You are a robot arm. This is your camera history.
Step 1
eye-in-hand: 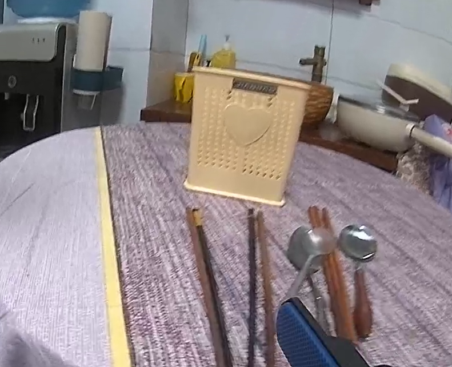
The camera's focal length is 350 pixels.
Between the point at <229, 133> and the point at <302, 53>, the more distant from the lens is the point at <302, 53>.
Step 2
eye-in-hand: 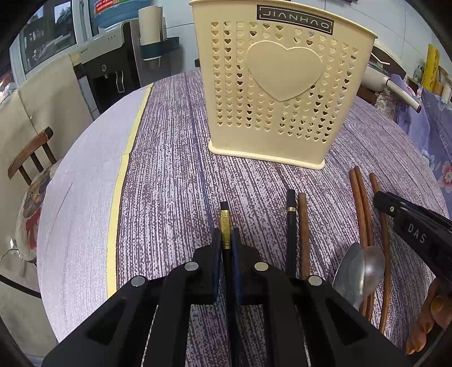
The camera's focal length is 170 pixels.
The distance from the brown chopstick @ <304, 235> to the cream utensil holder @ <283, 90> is 11 centimetres.
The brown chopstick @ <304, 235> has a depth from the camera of 12 centimetres.
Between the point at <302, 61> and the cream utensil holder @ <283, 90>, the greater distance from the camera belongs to the cream utensil holder @ <283, 90>.
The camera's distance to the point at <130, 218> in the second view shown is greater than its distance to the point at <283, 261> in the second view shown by 2 centimetres.
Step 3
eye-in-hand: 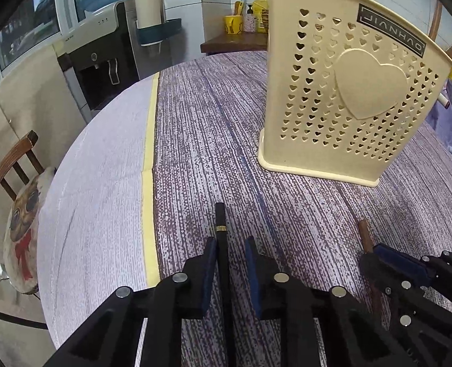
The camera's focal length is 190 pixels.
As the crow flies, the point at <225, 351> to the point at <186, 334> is 3 centimetres.
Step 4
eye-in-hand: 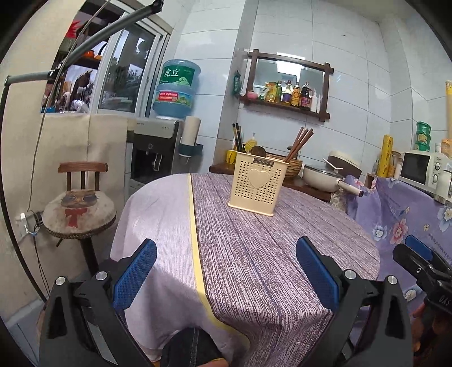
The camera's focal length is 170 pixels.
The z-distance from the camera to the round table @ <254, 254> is 29 centimetres.
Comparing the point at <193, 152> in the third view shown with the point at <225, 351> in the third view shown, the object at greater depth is the point at <193, 152> in the third view shown.
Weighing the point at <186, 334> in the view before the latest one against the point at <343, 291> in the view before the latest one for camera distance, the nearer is the point at <343, 291> in the view before the latest one.
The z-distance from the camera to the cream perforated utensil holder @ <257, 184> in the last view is 45 centimetres.
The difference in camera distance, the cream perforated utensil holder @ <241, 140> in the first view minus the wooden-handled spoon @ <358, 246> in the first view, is 7 centimetres.
